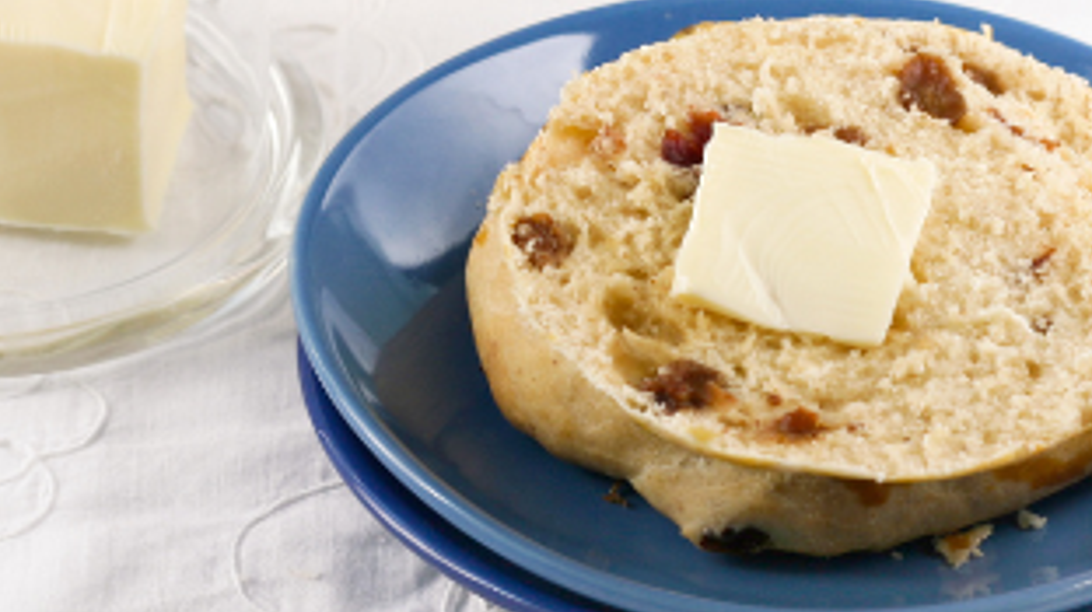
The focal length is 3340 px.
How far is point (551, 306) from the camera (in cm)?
49.0
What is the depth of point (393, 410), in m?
0.49
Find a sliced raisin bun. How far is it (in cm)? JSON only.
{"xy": [817, 410], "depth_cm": 47.3}
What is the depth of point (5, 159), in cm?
53.9
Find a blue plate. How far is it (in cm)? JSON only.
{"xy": [558, 505], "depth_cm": 47.9}
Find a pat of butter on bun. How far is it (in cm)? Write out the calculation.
Pixel: (803, 232)
Edge pixels: (684, 236), (918, 236)
Apparent size = 918 - 684 = 234 px
True size ~ 3.4 cm
Distance from the camera = focal length * true size / apparent size = 3340 * 3.4 / 234 = 48.5 cm
